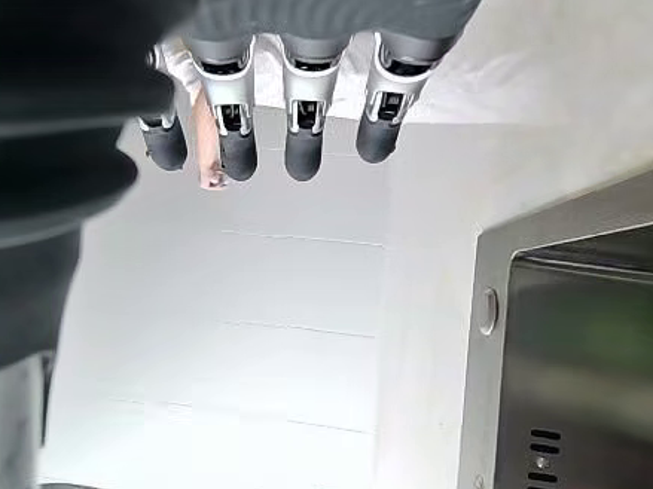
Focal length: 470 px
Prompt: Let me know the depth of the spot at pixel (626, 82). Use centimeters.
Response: 27.4

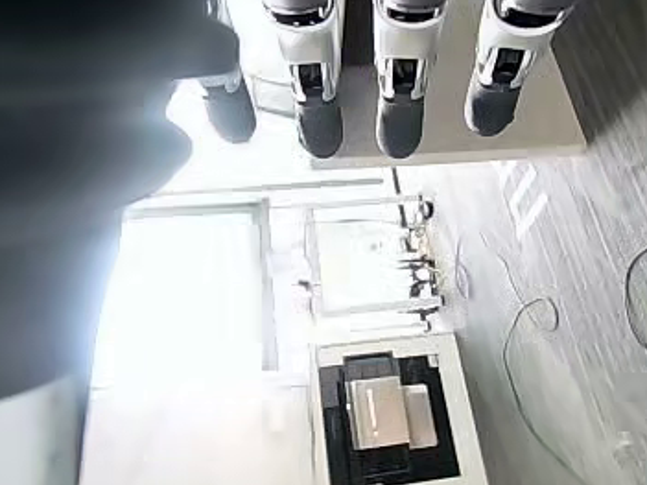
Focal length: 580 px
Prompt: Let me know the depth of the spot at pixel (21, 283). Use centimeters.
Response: 6.3

